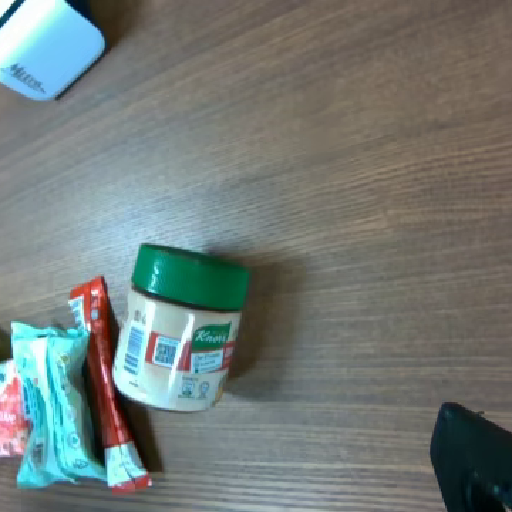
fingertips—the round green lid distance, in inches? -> Approximately 5.8 inches.
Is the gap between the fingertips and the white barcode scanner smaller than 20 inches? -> Yes.
